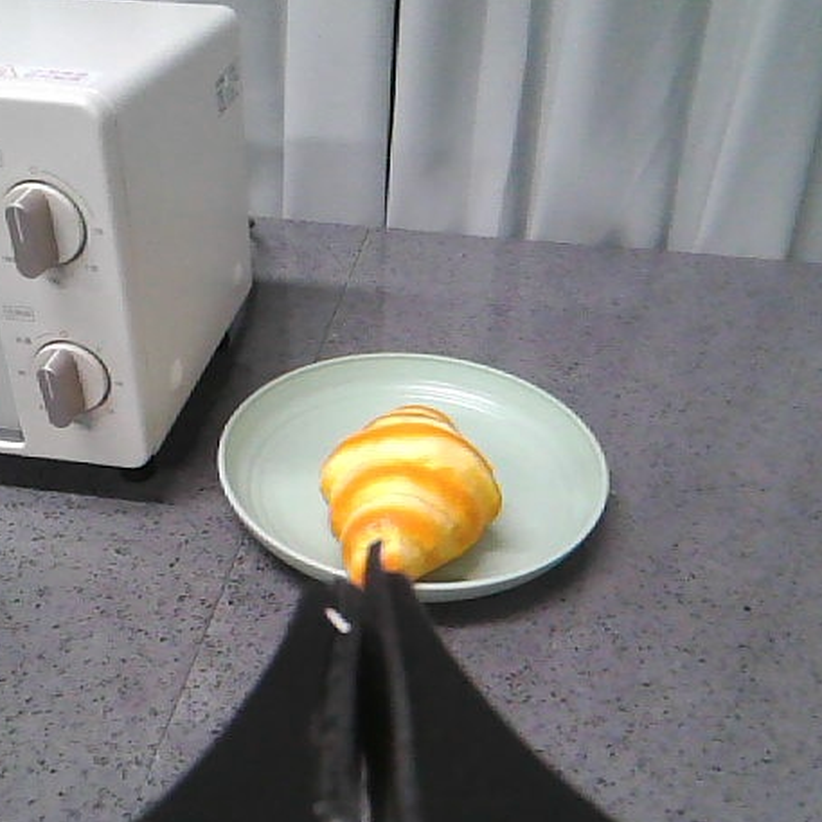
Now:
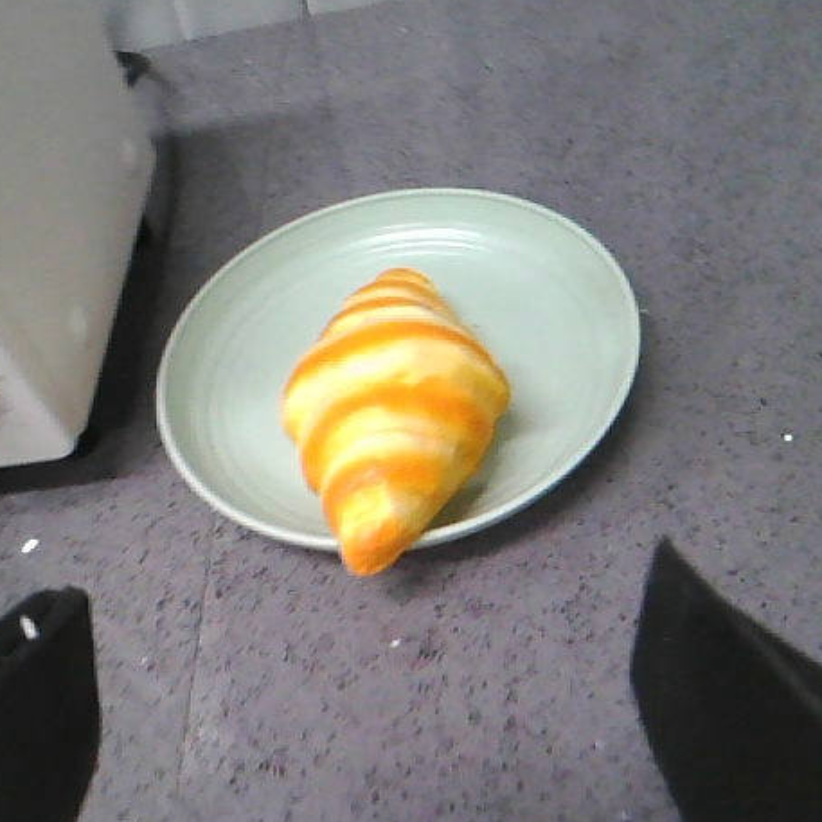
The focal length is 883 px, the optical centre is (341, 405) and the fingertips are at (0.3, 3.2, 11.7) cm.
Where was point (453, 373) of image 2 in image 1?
[464, 471]
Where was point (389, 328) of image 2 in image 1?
[422, 427]
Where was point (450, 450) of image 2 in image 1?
[449, 525]
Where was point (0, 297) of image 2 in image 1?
[143, 323]
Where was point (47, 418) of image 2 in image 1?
[138, 428]
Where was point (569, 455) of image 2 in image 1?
[536, 564]
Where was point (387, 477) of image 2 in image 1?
[400, 525]
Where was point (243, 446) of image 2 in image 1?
[274, 502]
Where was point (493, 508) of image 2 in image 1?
[468, 589]
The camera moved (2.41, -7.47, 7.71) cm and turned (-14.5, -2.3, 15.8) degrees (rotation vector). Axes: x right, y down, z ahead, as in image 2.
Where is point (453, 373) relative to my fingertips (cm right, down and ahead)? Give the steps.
Same point in image 1: (464, 471)
Lens distortion: small
Corrected for the turn = (464, 471) rotated by (14.5, 2.3, -15.8) degrees = (485, 206)
Disparity in y = 206 − 373 = -167 px
Pixels from centre = 206 − 405 = -199 px
Depth = (focal length × move down − pixels from centre × move ahead) / disparity = (883 × (-7.47) − (-199) × 7.71) / (-167) = (-6596.01 − (-1534.29)) / (-167) = -5061.72 / (-167) = 30.3 cm
Right of the camera = (x − centre x) × depth / focal length = (453 − 341) × 30.3 / 883 = 3.8 cm
Down from the camera = (y − centre y) × depth / focal length = (373 − 405) × 30.3 / 883 = -1.1 cm
Offset = (right, down, depth) − fingertips = (3.8, -1.1, 30.3) − (0.3, 3.2, 11.7) = (3.5, -4.3, 18.6) cm
Between the fingers? no
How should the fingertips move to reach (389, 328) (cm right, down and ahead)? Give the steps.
Same point in image 1: (422, 427)
Lens distortion: small
Corrected for the turn = (422, 427) rotated by (14.5, 2.3, -15.8) degrees = (432, 173)
Disparity in y = 173 − 328 = -155 px
Pixels from centre = 173 − 405 = -232 px
Depth = (focal length × move down − pixels from centre × move ahead) / disparity = (883 × (-7.47) − (-232) × 7.71) / (-155) = (-6596.01 − (-1788.72)) / (-155) = -4807.29 / (-155) = 31.0 cm
Right of the camera = (x − centre x) × depth / focal length = (389 − 341) × 31.0 / 883 = 1.7 cm
Down from the camera = (y − centre y) × depth / focal length = (328 − 405) × 31.0 / 883 = -2.7 cm
Offset = (right, down, depth) − fingertips = (1.7, -2.7, 31.0) − (0.3, 3.2, 11.7) = (1.4, -5.9, 19.3) cm
Between the fingers? no
